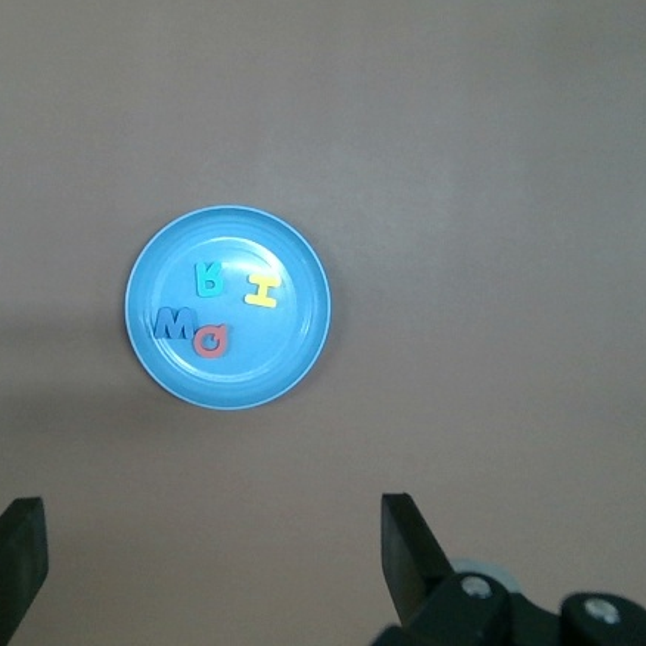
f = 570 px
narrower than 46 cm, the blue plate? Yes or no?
Yes.
